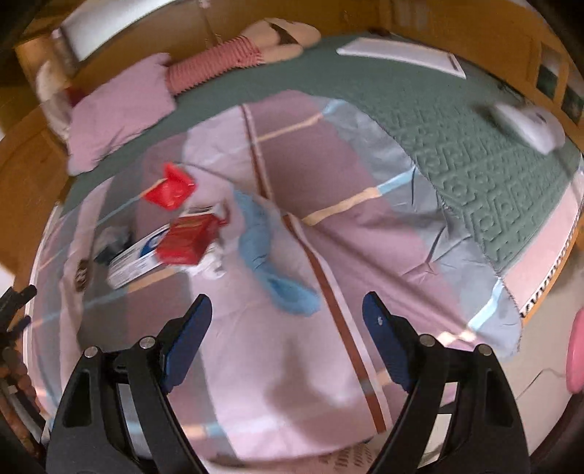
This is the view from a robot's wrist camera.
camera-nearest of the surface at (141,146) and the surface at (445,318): The surface at (445,318)
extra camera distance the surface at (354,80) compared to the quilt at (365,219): 23 cm
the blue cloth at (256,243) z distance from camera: 24 cm
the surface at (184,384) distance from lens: 19 cm
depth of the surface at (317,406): 16 cm
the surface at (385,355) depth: 8 cm
